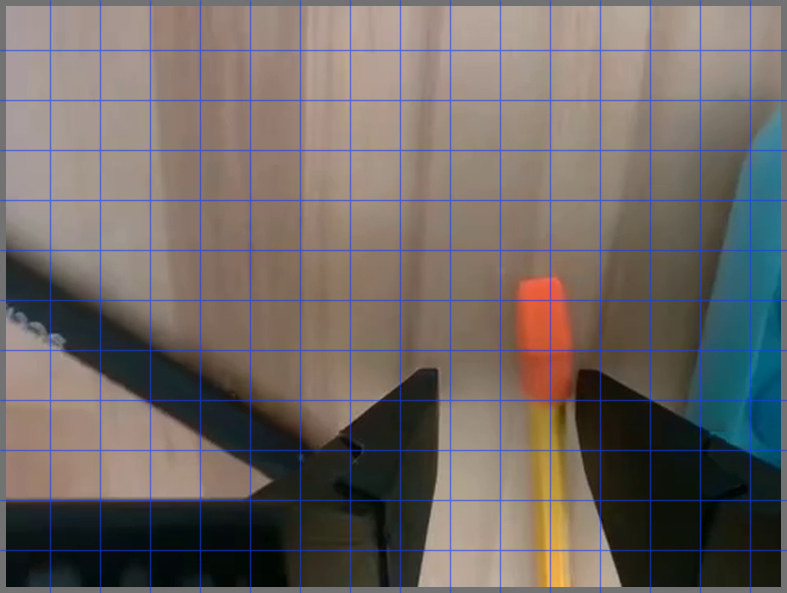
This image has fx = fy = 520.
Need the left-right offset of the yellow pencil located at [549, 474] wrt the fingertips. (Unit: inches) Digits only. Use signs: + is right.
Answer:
+0.3
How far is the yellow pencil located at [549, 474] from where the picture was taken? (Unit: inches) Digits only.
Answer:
4.6
